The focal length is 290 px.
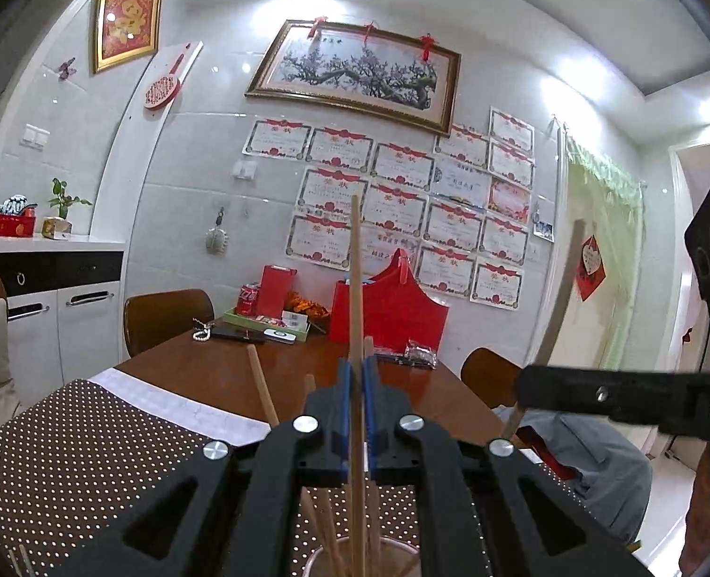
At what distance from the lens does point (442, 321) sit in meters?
1.02

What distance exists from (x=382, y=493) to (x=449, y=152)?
1295 mm

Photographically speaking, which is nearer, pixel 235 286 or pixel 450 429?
pixel 450 429

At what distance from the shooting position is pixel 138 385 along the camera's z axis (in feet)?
1.21

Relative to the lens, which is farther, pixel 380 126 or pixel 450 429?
pixel 380 126

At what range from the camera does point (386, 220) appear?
1177mm

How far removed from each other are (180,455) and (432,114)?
1451 mm

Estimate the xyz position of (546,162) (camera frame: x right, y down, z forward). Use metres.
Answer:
(1.029, -0.683, 1.193)

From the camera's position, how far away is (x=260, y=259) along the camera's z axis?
3.823ft

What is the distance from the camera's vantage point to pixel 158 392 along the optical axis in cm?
37.6

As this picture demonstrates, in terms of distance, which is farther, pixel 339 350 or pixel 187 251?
pixel 187 251

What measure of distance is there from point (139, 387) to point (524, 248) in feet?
4.94

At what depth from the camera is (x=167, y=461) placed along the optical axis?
24.6cm

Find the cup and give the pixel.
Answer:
[314, 567]

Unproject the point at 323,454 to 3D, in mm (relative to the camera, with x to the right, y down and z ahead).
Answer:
(-9, 46, 70)

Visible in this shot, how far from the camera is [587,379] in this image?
8.3 centimetres

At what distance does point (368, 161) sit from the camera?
115.2 cm

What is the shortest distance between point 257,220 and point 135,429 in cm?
101.1
